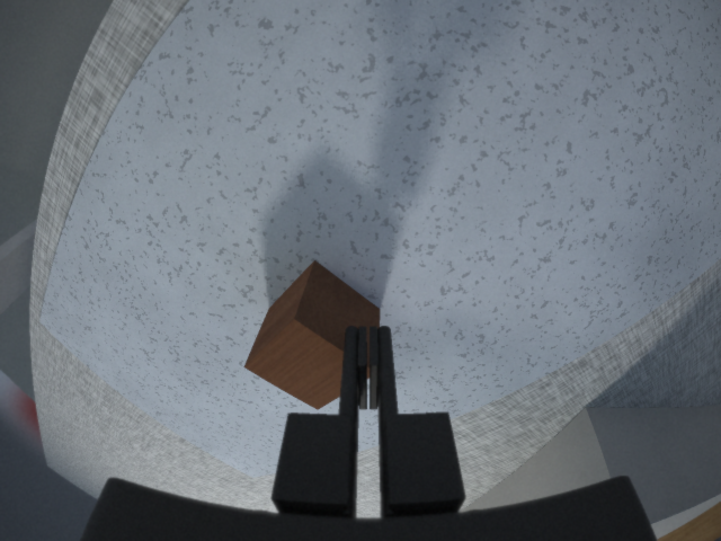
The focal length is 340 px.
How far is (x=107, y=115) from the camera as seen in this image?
0.11 m

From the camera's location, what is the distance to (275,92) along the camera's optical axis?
4.02 inches

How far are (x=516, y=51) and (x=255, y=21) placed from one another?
0.281 ft

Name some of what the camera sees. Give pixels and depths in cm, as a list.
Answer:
- box [632, 451]: 15.7 cm
- block [310, 336]: 11.1 cm

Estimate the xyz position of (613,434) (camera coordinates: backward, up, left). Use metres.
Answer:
(-0.169, -0.111, -0.171)

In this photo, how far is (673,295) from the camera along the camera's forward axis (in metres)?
0.13

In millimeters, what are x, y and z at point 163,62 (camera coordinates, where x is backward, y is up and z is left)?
(-95, 76, 72)

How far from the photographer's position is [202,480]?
31.7cm

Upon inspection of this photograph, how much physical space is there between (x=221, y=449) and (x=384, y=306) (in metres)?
0.21

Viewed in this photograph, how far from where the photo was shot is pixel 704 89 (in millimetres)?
76

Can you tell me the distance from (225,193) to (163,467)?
1.227 ft

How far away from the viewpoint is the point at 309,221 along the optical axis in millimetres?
128

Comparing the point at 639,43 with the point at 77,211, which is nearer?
the point at 639,43

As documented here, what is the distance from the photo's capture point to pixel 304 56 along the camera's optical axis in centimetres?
9.5

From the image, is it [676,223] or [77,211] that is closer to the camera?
[676,223]

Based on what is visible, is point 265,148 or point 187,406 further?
point 187,406

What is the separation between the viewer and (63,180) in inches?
4.93

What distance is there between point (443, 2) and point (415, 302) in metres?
0.12
